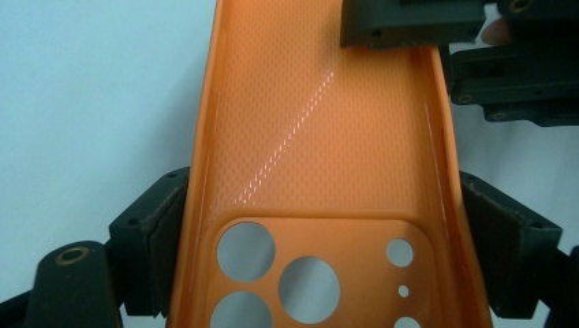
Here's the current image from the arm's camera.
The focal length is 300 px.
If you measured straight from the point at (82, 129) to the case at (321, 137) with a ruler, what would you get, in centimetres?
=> 16.9
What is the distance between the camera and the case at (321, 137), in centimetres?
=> 8.7
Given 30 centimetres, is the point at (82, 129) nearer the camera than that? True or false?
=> True.
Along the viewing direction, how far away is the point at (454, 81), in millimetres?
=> 118
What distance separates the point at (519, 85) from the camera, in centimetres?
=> 11.5
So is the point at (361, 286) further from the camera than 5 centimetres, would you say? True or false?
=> True.
